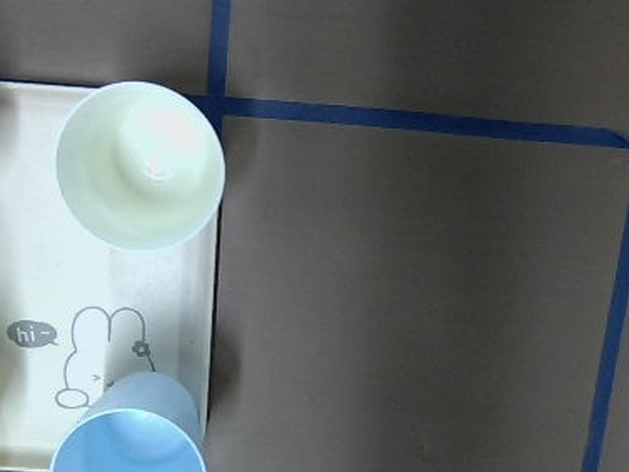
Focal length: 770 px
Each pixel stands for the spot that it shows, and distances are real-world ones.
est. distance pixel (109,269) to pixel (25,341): 65 millimeters
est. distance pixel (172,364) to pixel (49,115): 157 millimeters
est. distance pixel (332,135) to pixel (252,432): 181 millimeters
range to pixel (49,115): 414 millimeters
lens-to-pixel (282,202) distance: 434 millimeters
